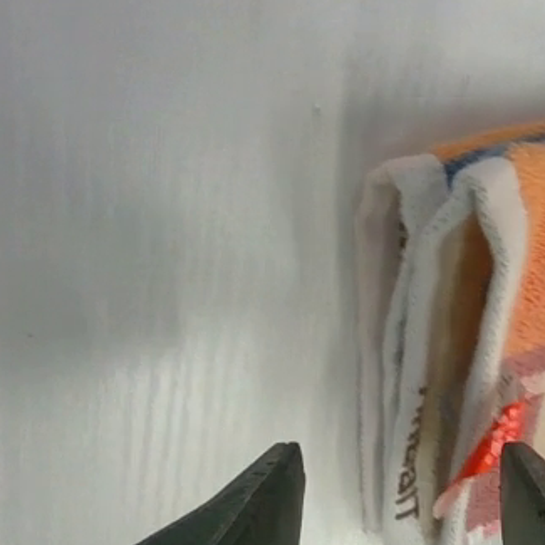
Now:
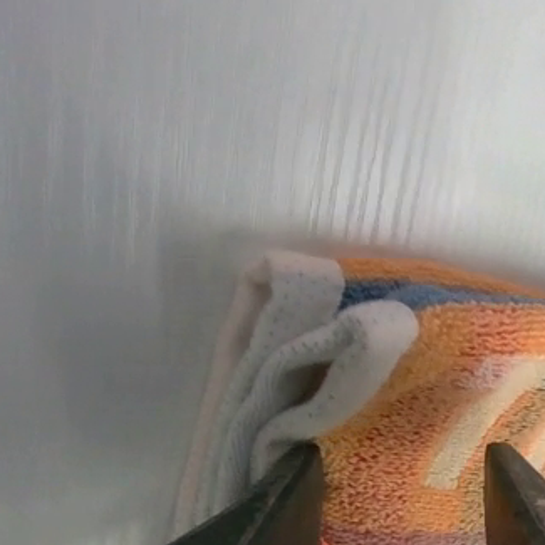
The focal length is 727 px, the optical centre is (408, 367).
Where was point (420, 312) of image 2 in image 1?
moved
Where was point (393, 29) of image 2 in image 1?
out of view
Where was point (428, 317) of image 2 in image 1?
moved
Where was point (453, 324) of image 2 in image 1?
moved
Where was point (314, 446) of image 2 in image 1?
moved
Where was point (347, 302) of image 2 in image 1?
moved
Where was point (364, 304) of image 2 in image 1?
moved
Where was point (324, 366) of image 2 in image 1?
moved
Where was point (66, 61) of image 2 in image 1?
out of view
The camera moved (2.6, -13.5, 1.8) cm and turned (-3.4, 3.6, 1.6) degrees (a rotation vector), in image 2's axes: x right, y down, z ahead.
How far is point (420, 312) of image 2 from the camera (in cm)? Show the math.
In image 1: it moved, so can't triangulate
Estimated depth ≈ 13.3 cm
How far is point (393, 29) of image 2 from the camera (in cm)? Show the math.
In image 1: out of view, so can't triangulate
Estimated depth ≈ 12.8 cm
